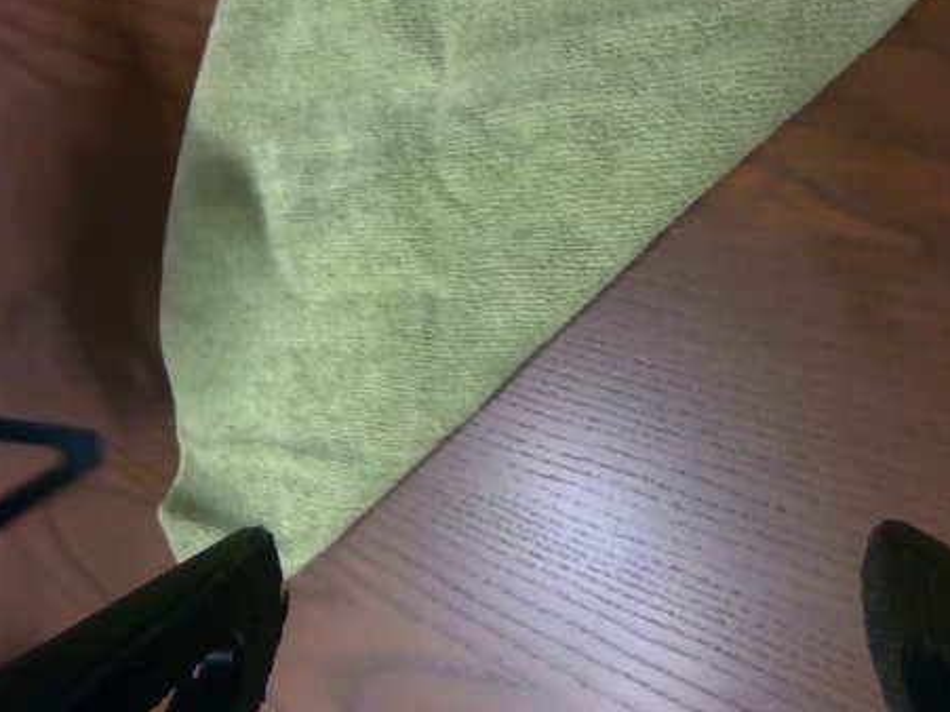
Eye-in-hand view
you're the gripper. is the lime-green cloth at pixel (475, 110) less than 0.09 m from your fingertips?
no
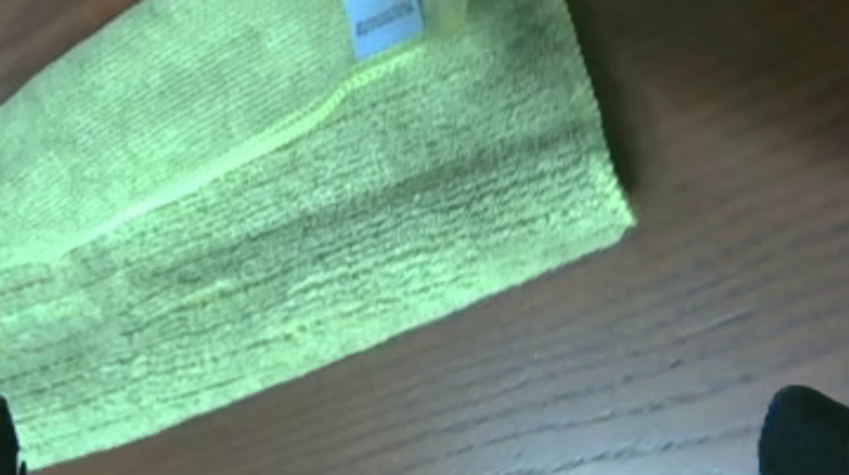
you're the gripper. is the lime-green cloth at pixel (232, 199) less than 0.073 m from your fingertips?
no
